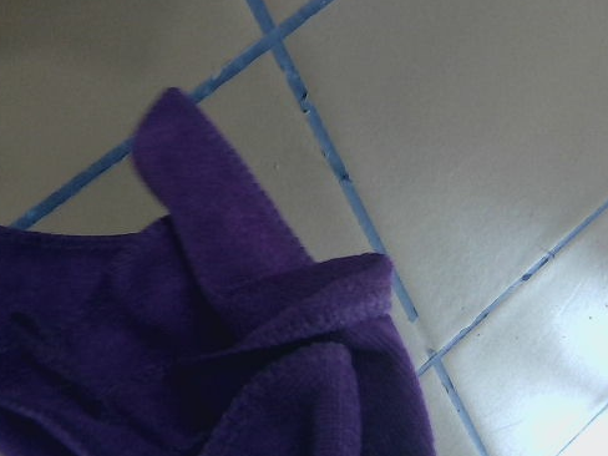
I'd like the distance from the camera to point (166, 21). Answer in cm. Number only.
33.7

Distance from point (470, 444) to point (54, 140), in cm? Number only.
64.2

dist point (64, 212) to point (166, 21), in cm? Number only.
13.3

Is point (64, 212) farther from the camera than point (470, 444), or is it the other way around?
point (470, 444)

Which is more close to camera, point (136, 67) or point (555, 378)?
point (136, 67)

